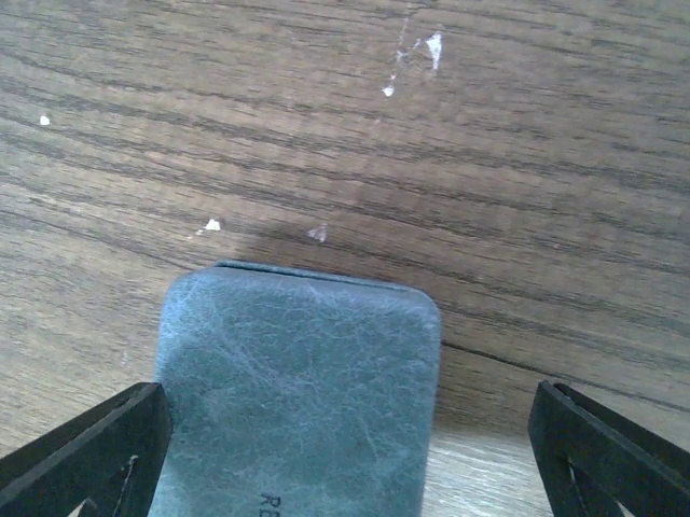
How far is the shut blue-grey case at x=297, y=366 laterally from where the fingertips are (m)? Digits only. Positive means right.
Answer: -0.012
